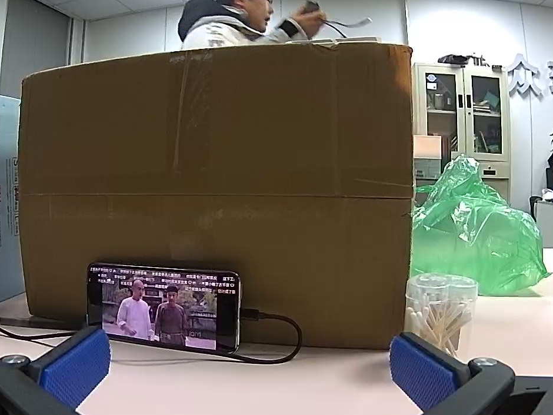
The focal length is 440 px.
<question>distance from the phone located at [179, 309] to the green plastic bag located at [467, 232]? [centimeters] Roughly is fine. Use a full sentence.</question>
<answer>Measured in 3D, the distance from the phone located at [179, 309] to the green plastic bag located at [467, 232] is 43 cm.</answer>
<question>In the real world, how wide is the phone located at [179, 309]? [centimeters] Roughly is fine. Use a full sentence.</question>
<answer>The phone located at [179, 309] measures 8 cm across.</answer>
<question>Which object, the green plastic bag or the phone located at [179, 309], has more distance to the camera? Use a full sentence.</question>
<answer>Of the pair the green plastic bag and the phone located at [179, 309], the one farther out is the green plastic bag.</answer>
